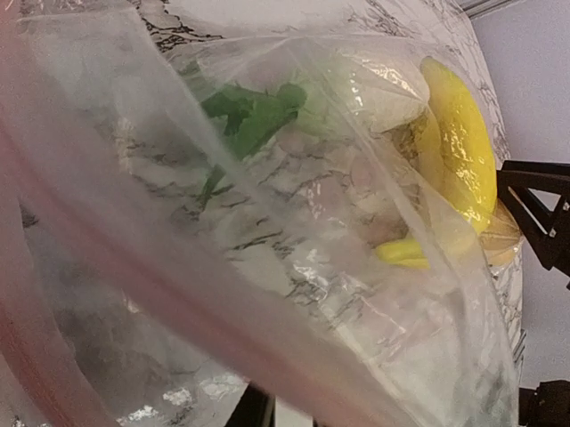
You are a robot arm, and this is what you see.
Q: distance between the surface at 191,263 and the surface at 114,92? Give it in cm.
8.2 cm
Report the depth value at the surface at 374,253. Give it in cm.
18.9 cm
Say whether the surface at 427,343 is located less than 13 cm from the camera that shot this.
no
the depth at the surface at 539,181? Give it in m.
0.157 m
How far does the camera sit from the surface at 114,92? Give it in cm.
10.6 cm
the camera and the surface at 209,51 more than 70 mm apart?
yes
